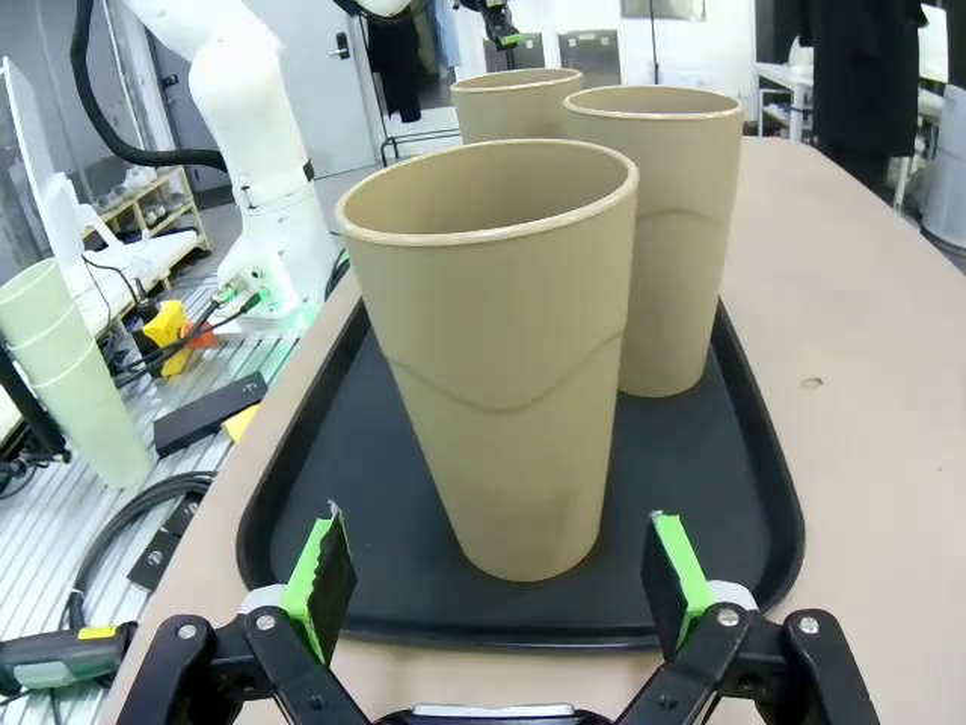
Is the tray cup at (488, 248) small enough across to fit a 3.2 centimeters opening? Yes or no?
no
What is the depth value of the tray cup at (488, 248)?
The tray cup at (488, 248) has a depth from the camera of 11.6 centimeters.
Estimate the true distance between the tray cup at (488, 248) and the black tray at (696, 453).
The 3D distance between the tray cup at (488, 248) and the black tray at (696, 453) comes to 18.7 centimeters.
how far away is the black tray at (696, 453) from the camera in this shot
The distance from the camera to the black tray at (696, 453) is 25.8 centimeters.
